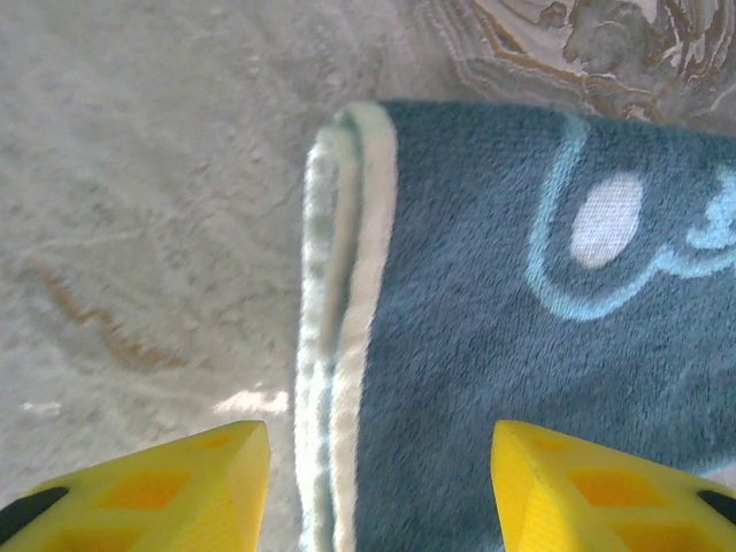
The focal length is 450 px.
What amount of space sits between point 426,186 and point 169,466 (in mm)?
72

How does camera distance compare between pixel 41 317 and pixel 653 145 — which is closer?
pixel 41 317

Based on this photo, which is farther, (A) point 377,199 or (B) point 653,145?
(B) point 653,145

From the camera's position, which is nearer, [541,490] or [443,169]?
[541,490]

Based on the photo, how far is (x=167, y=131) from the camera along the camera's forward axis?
89 millimetres

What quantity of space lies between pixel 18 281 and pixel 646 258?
0.513 ft

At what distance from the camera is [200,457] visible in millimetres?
74

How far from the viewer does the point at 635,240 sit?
0.422 ft

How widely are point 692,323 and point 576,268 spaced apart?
0.209ft

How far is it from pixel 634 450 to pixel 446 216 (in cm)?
11.3

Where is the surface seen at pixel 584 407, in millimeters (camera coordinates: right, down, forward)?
(66, 41, 140)

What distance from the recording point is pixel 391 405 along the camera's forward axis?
0.113 metres

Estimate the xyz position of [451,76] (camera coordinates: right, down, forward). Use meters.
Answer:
(0.019, -0.050, 0.112)

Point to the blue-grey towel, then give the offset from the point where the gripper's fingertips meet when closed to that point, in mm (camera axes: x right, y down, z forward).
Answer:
(518, 346), offset (38, -16, 30)

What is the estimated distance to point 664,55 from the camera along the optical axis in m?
0.142

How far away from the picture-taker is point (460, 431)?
4.81 inches

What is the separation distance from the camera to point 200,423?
0.105 m

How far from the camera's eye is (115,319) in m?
0.093
